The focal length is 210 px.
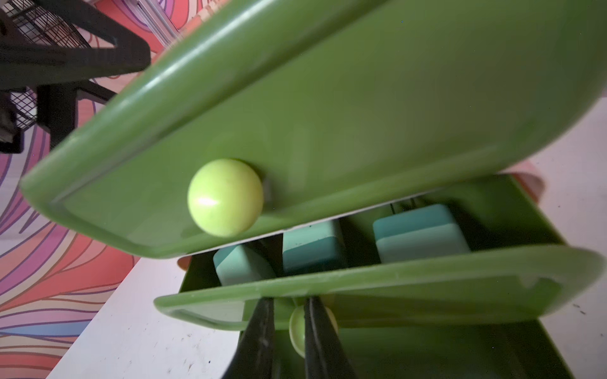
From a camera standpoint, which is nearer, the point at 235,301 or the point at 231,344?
the point at 231,344

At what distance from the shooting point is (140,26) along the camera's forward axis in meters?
0.48

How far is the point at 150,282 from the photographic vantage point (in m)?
0.38

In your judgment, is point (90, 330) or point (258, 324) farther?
point (90, 330)

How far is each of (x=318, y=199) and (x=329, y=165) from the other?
0.64 inches

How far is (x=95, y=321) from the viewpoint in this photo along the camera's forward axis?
39.3 cm

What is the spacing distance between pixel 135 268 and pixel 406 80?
55.4cm

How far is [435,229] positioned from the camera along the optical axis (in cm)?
9.8

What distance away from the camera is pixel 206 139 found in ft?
0.21

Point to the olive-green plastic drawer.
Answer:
[377,275]

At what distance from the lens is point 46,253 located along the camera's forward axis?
0.39 meters

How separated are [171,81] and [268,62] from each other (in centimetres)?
2.5

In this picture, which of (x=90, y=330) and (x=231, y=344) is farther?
(x=90, y=330)

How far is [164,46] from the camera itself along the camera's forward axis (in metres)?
0.52

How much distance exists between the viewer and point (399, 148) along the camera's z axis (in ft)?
0.20

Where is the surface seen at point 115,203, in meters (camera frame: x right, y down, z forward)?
(-0.071, 0.005, 0.085)

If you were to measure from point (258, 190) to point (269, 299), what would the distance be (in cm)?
5.0

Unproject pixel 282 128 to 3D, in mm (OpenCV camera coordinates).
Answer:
(-3, -16, 60)
